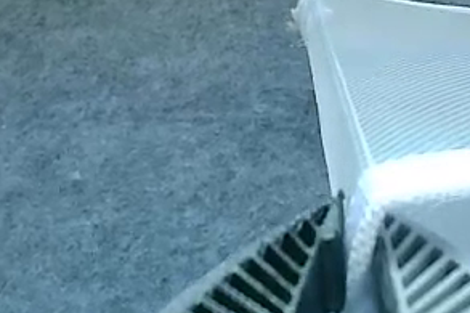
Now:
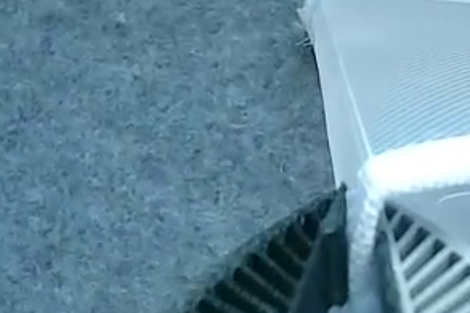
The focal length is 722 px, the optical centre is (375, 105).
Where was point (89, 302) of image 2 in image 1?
out of view
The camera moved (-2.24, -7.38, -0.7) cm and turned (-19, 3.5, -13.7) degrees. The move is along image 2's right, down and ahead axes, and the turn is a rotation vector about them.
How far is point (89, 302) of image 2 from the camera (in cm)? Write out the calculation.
Same point in image 1: out of view, so can't triangulate
Depth by eye: about 29.4 cm
